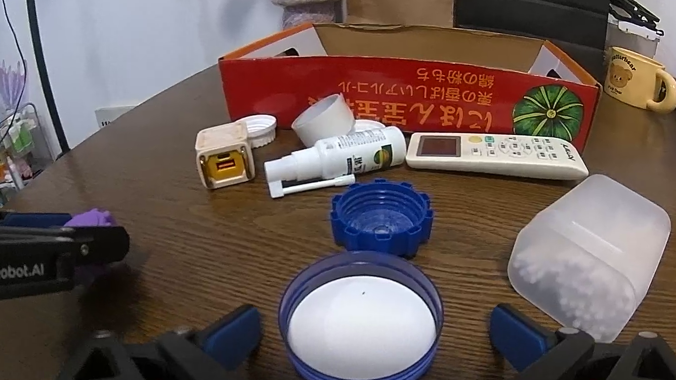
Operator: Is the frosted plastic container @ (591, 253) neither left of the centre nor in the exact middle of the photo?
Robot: yes
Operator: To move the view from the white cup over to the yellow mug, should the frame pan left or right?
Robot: right
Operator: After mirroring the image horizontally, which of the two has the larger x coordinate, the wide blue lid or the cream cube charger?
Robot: the cream cube charger
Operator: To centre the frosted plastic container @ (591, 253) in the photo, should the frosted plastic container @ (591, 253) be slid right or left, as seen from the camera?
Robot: left
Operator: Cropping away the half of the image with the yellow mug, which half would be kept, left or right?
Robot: left
